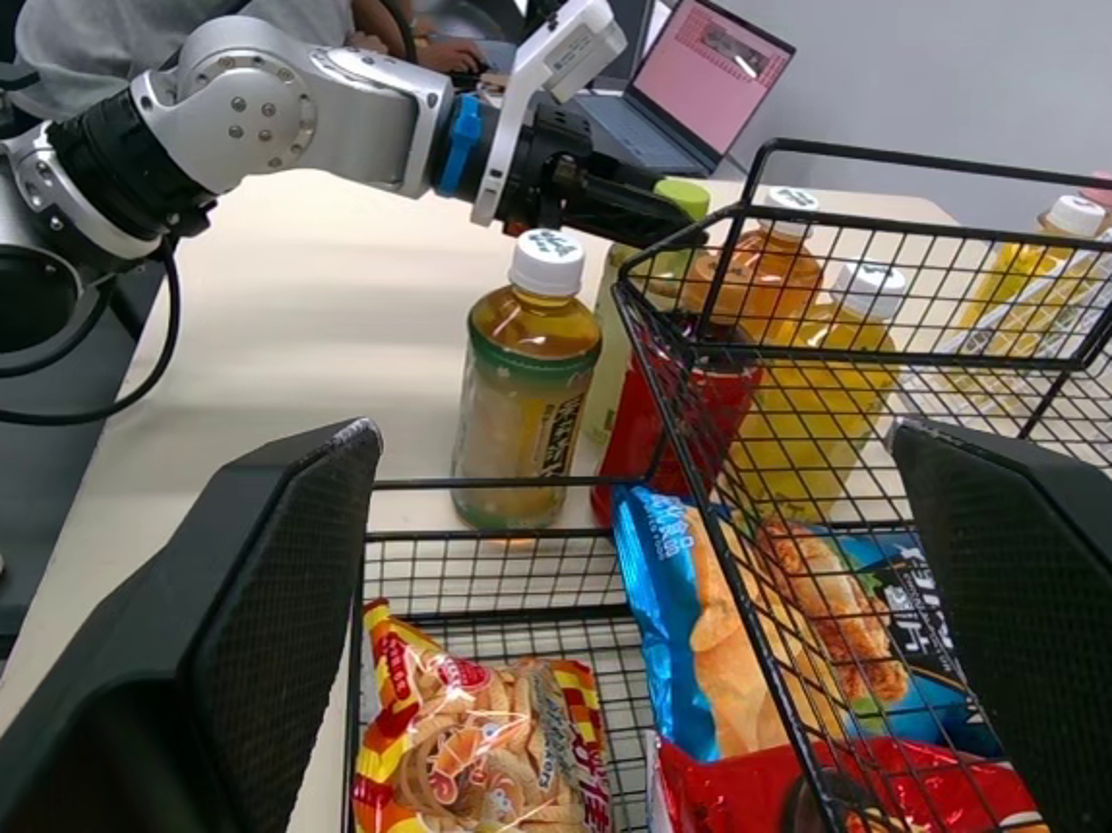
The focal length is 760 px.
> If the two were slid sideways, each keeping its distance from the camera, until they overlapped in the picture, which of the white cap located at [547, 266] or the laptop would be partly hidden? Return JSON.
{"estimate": "the laptop"}
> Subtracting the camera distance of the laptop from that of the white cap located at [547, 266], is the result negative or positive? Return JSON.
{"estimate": "negative"}
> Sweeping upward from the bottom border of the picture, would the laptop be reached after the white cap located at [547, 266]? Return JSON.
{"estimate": "yes"}
